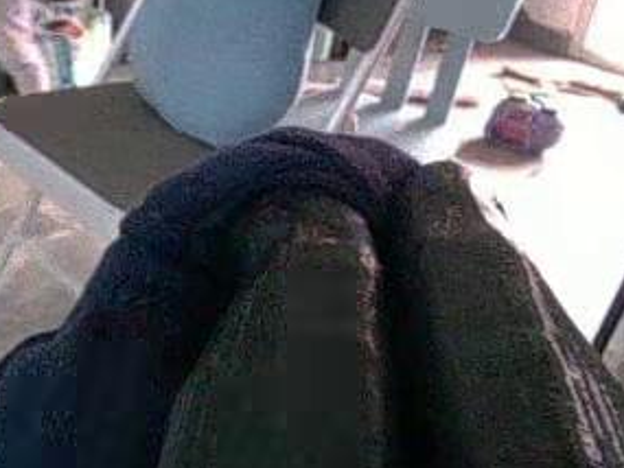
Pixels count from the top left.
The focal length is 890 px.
- sensor-to-point [384, 263] distance: 8.8 cm
- straight-line distance point [296, 180] to point [158, 141]: 102.4 cm
- farther from viewpoint point [158, 141] vs point [296, 180]: point [158, 141]
- depth reading for point [154, 79]: 114.9 cm
- depth of point [101, 320]: 10.0 cm
- point [154, 79] → point [101, 320] length: 108.7 cm
- 3D dist point [220, 265] to point [384, 263]: 1.7 cm
- point [239, 254] distance to camera: 9.1 cm
